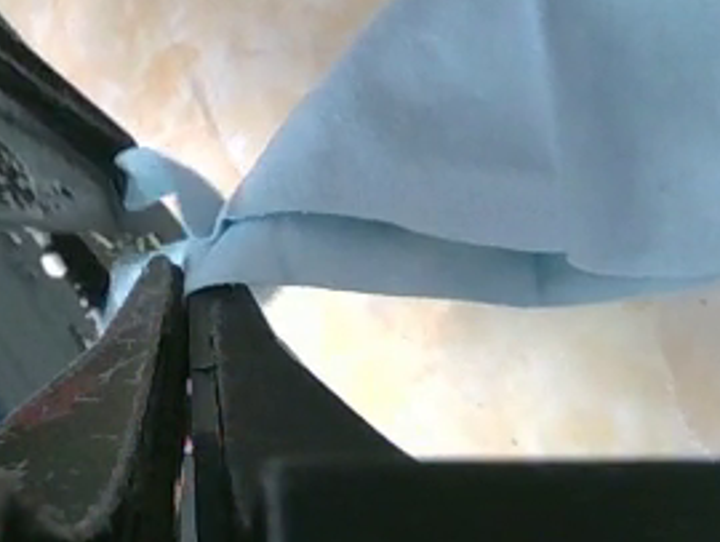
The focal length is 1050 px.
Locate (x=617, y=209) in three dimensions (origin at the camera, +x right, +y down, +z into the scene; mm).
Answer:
(41, -10, 177)

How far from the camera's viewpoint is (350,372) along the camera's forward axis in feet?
0.756

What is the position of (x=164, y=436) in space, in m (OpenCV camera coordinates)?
(-0.016, 0.013, 0.086)

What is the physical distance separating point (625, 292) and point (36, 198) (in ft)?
0.322

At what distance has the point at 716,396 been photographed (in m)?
0.178

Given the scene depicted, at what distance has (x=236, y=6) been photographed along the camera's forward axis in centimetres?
24.9

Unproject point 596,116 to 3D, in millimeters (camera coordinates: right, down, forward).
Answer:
(38, -26, 176)

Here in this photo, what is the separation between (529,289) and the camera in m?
0.188

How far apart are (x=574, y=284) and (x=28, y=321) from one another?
0.191 metres

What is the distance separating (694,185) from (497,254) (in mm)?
34

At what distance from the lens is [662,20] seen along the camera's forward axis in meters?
0.172

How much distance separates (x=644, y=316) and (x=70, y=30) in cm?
19.1

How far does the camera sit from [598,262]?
180 mm

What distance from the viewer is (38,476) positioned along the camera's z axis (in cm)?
7.4

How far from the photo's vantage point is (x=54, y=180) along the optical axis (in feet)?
0.503

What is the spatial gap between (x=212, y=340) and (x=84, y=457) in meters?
0.033

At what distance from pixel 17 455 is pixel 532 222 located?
0.118m

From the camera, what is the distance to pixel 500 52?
17.6 cm
